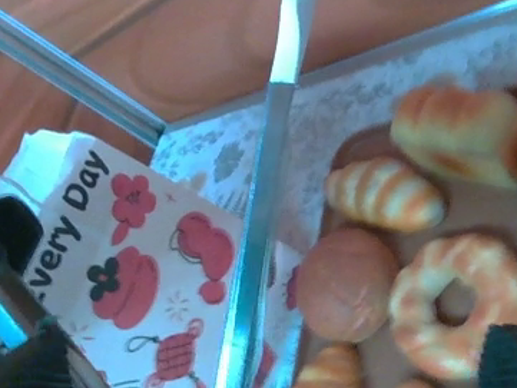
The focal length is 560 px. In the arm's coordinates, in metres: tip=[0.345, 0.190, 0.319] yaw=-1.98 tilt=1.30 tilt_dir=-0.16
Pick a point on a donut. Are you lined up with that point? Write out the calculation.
Donut: at (440, 350)
Spot straight below the gripper: below the picture
Gap right in the picture ≈ -0.094 m
Gap up in the picture ≈ 0.122 m
Picture right, in the arm's axes = (cos(yaw), sin(yaw)) = (cos(-1.98), sin(-1.98)) = (-0.398, -0.917)
Picture up, in the arm's axes = (-sin(yaw), cos(yaw)) = (0.917, -0.398)
Move = gap right × picture right + gap up × picture up = -0.094 × (-0.398, -0.917) + 0.122 × (0.917, -0.398) = (0.149, 0.038) m
Goal = tip + move = (0.345, 0.190) + (0.149, 0.038) = (0.494, 0.228) m
Length of the move = √(0.149² + 0.038²) = 0.154 m
Lined up (within 0.02 m)? 0.154 ≥ 0.02, so no
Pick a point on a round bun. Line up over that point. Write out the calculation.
Round bun: at (347, 272)
Spot straight below the gripper: below the picture
Gap right in the picture ≈ -0.148 m
Gap up in the picture ≈ 0.195 m
Picture right, in the arm's axes = (cos(yaw), sin(yaw)) = (cos(-1.98), sin(-1.98)) = (-0.398, -0.917)
Picture up, in the arm's axes = (-sin(yaw), cos(yaw)) = (0.917, -0.398)
Move = gap right × picture right + gap up × picture up = -0.148 × (-0.398, -0.917) + 0.195 × (0.917, -0.398) = (0.238, 0.058) m
Goal = tip + move = (0.345, 0.190) + (0.238, 0.058) = (0.583, 0.248) m
Length of the move = √(0.238² + 0.058²) = 0.245 m
Lined up to begin with (within 0.02 m)? 0.245 ≥ 0.02, so no
